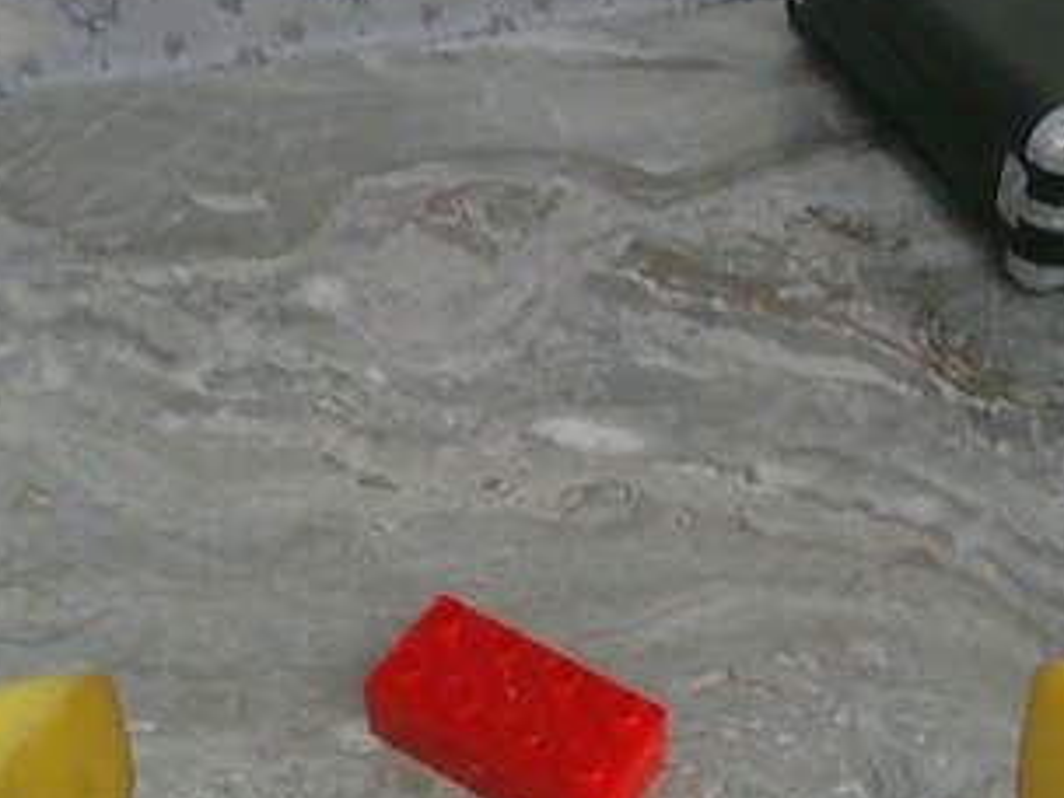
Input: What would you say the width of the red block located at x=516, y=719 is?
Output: about 35 mm
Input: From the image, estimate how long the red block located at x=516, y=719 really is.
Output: about 66 mm
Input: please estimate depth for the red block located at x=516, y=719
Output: about 302 mm
